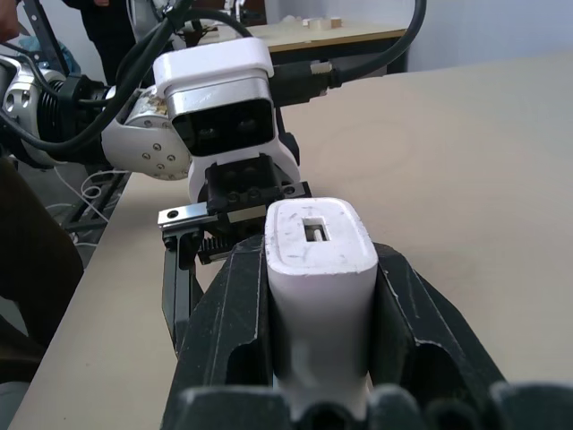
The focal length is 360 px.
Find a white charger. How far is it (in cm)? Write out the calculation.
Pixel: (320, 254)
Opposite edges: (277, 309), (371, 308)
Apparent size = √((371 - 277)² + (309 - 308)²) = 94 px
Physical size ≈ 1.9 cm
Depth = focal length × physical size / apparent size = 360 × 1.9 / 94 = 7.3 cm
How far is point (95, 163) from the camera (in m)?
0.269
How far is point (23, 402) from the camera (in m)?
0.165
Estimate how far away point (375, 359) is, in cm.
7.1
